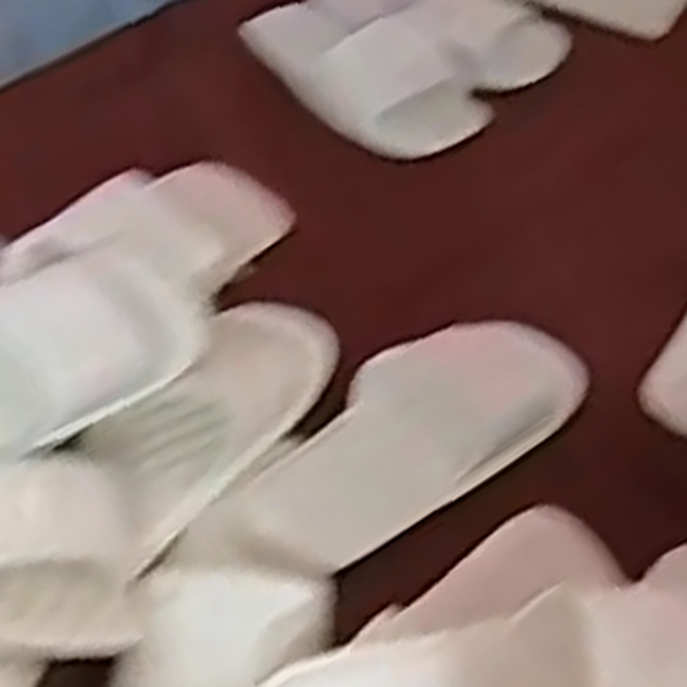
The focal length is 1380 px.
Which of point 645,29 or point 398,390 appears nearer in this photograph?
point 398,390

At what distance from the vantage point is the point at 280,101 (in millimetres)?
1072

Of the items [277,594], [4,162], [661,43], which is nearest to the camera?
[277,594]

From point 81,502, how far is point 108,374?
68 mm

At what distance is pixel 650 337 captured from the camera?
85.4cm

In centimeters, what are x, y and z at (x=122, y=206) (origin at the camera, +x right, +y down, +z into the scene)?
(-13.2, -8.2, 83.7)

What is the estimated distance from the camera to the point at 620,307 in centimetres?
84.7

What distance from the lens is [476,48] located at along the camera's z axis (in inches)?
43.00

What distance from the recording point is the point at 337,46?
106.3 cm

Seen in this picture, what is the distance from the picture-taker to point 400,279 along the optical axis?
845mm

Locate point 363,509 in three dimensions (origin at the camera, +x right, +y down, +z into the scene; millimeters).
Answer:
(12, 94, 791)

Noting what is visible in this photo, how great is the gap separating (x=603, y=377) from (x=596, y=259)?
0.073 m

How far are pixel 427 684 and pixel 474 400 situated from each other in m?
0.257

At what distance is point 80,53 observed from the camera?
3.862 ft

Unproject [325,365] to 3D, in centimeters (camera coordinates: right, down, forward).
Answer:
(-1.1, 1.3, 84.1)

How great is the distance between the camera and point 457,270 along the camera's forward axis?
2.767ft

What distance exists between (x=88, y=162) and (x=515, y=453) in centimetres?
41.7

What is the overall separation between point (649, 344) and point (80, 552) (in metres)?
0.363

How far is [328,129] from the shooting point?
40.95 inches

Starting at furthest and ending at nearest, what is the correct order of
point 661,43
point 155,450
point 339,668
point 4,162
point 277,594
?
point 661,43 → point 4,162 → point 155,450 → point 277,594 → point 339,668

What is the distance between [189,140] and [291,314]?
25.2cm

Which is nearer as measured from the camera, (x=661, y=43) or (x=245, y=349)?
(x=245, y=349)
